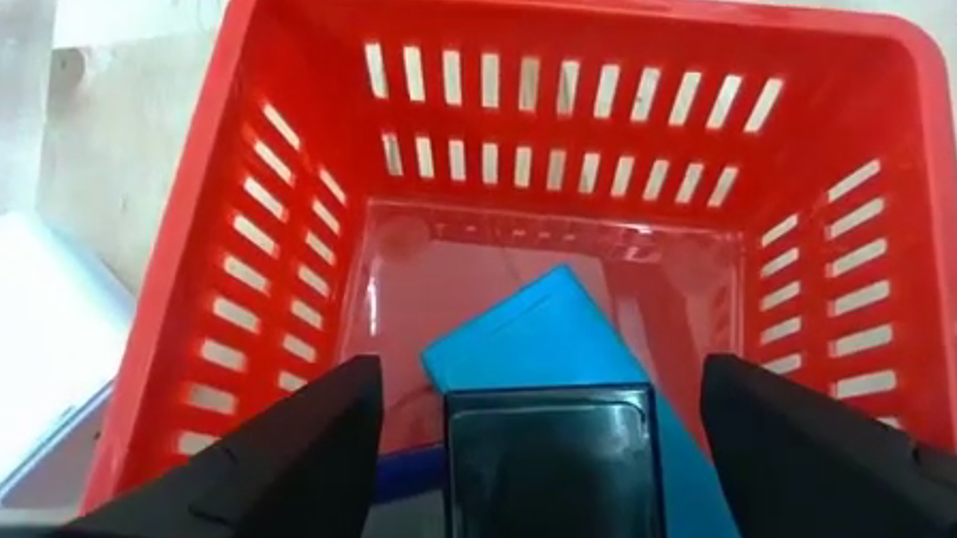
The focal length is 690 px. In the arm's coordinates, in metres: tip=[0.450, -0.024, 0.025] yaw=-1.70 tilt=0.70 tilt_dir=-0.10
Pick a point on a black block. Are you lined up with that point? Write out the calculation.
Black block: at (554, 489)
Spot straight below the gripper: (548, 378)
Offset right in the picture ≈ 0.000 m
Offset up in the picture ≈ -0.017 m
Picture right, in the arm's axes = (cos(yaw), sin(yaw)) = (cos(-1.70), sin(-1.70)) = (-0.129, -0.992)
Picture up, in the arm's axes = (-sin(yaw), cos(yaw)) = (0.992, -0.129)
Move = offset right × picture right + offset up × picture up = 0.000 × (-0.129, -0.992) + (-0.017) × (0.992, -0.129) = (-0.017, 0.002) m
Target = tip + move = (0.450, -0.024) + (-0.017, 0.002) = (0.433, -0.022) m
Distance to move = √((-0.017)² + 0.002²) = 0.017 m
Lined up (within 0.02 m)? 0.017 < 0.02, so yes
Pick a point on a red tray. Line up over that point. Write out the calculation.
Red tray: at (225, 252)
Spot straight below the gripper: (548, 378)
Offset right in the picture ≈ -0.050 m
Offset up in the picture ≈ 0.018 m
Picture right, in the arm's axes = (cos(yaw), sin(yaw)) = (cos(-1.70), sin(-1.70)) = (-0.129, -0.992)
Picture up, in the arm's axes = (-sin(yaw), cos(yaw)) = (0.992, -0.129)
Move = offset right × picture right + offset up × picture up = -0.050 × (-0.129, -0.992) + 0.018 × (0.992, -0.129) = (0.024, 0.047) m
Target = tip + move = (0.450, -0.024) + (0.024, 0.047) = (0.474, 0.023) m
Distance to move = √(0.024² + 0.047²) = 0.053 m
Lined up already (within 0.02 m)? 0.053 ≥ 0.02, so no
